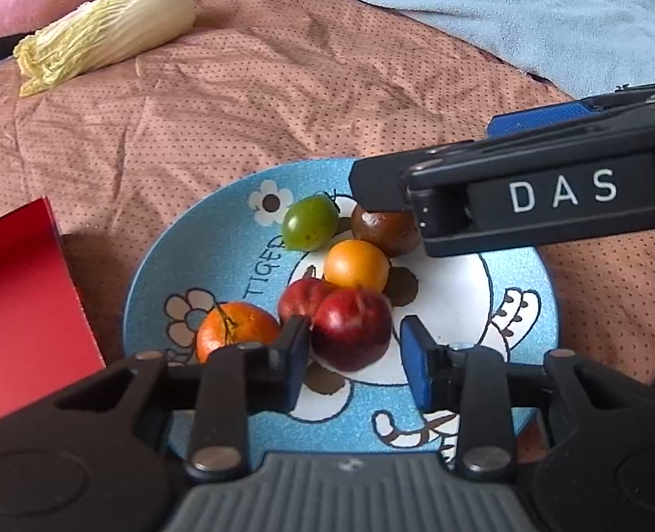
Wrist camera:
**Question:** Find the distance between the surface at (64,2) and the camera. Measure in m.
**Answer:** 0.421 m

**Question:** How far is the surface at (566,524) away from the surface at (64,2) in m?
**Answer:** 0.615 m

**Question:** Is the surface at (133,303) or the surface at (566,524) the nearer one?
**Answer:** the surface at (566,524)

